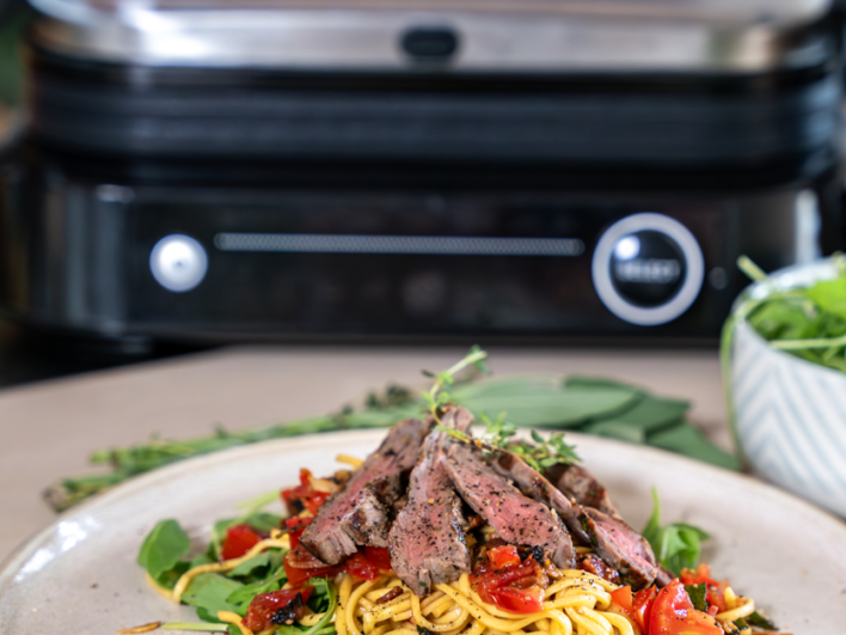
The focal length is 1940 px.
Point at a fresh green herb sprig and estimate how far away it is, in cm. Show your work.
Pixel: (474, 396)
Endpoints: (44, 494), (686, 402)
Apparent size = sqrt((686 - 44)^2 + (494 - 402)^2) = 649 px
Real size: about 23.4 cm
Depth = focal length * real size / apparent size = 1940 * 23.4 / 649 = 69.9 cm
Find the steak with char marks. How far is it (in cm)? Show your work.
Pixel: (431, 517)
Endpoints: (420, 594), (447, 408)
Apparent size = sqrt((447 - 420)^2 + (594 - 408)^2) = 188 px
Real size: about 5.5 cm
Depth = focal length * real size / apparent size = 1940 * 5.5 / 188 = 56.8 cm
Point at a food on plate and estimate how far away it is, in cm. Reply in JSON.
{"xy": [471, 602], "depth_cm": 56.1}
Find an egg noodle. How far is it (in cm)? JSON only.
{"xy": [459, 623], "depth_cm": 56.0}
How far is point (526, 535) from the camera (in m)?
0.561
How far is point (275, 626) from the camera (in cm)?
56.8
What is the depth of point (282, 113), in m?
0.760
